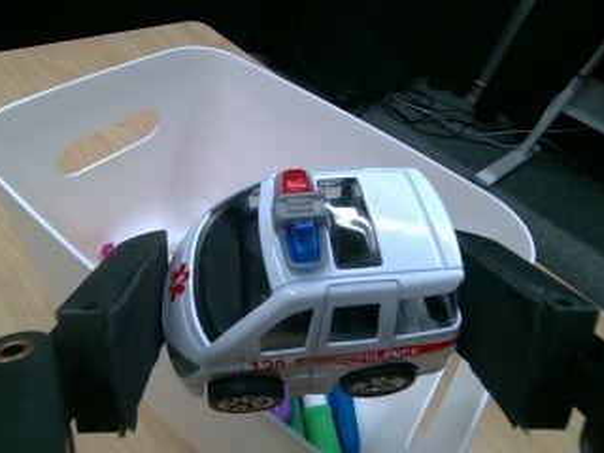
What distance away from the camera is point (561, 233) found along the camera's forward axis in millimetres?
1611

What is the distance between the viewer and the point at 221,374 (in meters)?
0.08

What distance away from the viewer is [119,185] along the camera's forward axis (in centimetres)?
30.0

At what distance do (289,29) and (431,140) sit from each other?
2.538ft

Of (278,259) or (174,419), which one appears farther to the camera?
(174,419)

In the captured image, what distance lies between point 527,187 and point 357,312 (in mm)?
1932

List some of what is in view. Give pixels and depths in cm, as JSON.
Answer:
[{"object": "bin", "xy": [10, 123], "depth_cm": 20.1}, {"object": "white toy ambulance", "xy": [312, 284], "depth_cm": 7.4}]

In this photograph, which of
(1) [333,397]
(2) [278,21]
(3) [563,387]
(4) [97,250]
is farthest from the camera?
(2) [278,21]

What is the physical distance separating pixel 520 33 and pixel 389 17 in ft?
2.24

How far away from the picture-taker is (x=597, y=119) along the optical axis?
5.639 ft

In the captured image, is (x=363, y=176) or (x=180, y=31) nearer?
(x=363, y=176)

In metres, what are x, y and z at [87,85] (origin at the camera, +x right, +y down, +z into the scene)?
(-0.128, -0.084, 0.233)

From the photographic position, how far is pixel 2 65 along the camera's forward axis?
0.46 meters

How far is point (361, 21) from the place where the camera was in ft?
5.05

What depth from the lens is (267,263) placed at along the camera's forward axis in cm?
7.6

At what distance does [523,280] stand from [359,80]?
175.3 cm

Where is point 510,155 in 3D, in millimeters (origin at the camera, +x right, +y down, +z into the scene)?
(891, -304, 1839)

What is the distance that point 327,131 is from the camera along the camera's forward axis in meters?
0.28
